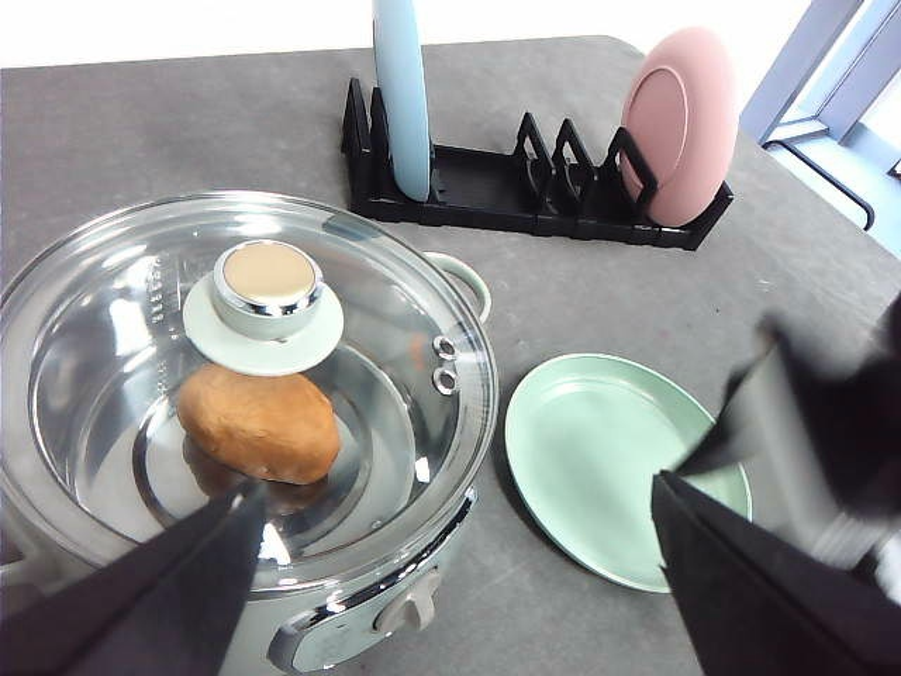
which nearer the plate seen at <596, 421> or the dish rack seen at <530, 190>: The plate.
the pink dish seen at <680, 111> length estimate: 0.19 meters.
